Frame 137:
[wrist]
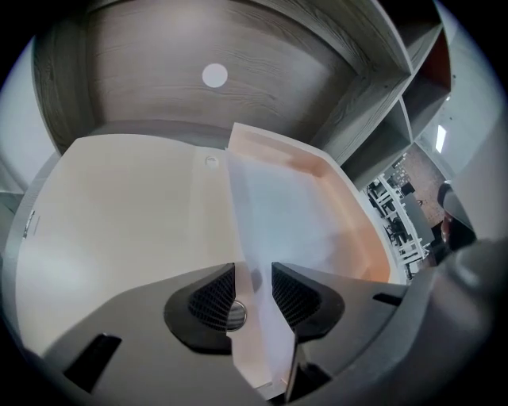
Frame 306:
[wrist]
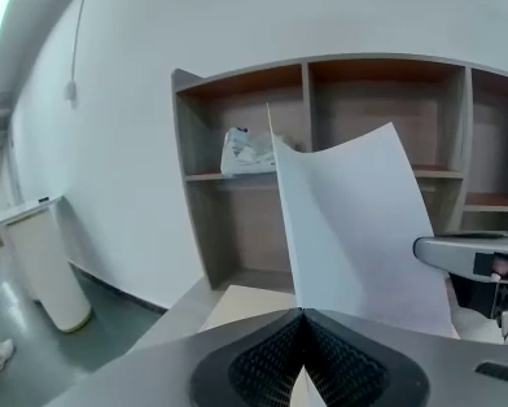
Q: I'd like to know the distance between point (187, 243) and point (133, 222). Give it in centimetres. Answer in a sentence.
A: It's about 33.0 centimetres.
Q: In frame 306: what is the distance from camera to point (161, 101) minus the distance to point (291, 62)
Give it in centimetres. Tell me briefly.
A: 31.1 centimetres farther.
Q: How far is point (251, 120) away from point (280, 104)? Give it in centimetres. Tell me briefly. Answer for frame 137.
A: About 8.0 centimetres apart.
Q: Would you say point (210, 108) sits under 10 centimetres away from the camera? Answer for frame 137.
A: no
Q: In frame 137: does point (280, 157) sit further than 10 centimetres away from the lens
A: yes
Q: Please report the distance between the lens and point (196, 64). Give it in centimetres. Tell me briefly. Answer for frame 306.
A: Approximately 53.6 centimetres.
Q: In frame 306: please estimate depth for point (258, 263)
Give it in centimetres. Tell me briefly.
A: Estimated at 63.4 centimetres.
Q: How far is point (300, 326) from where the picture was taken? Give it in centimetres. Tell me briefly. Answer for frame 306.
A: Somewhere near 9.1 centimetres.
